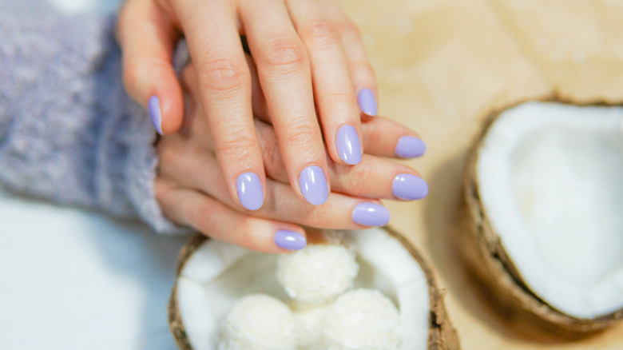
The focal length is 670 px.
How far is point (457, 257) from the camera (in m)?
0.332
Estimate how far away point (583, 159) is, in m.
0.324
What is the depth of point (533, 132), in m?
0.307
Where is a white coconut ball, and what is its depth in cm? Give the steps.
Location: (317, 272)
Edge pixels: (278, 279), (359, 266)
Size in pixels = √((359 − 278)² + (279 − 266)²) = 82 px
True size ≈ 3.1 cm
Depth = focal length × true size / size in pixels = 670 × 3.1 / 82 = 25.3 cm
